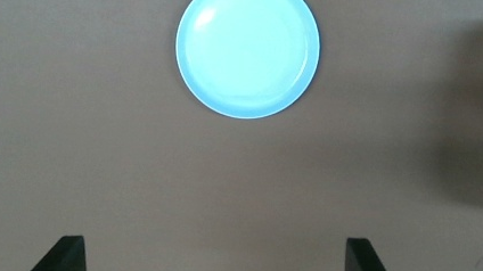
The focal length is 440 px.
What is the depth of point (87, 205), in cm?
62.0
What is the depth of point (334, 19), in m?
0.585
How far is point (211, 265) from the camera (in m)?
0.630
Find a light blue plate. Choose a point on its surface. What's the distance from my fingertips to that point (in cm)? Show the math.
Where the fingertips would meet: pixel (215, 262), depth ≈ 16.4 cm
Light blue plate: pixel (247, 40), depth ≈ 58.6 cm
Forward = object depth - fingertip depth = 58.6 - 16.4 = 42.2 cm
Right of the fingertips ≈ 1.7 cm
Down from the fingertips ≈ -13.6 cm
Distance = √(forward² + right² + down²) = √(42.2² + 1.7² + (-13.6)²) = 44.4 cm
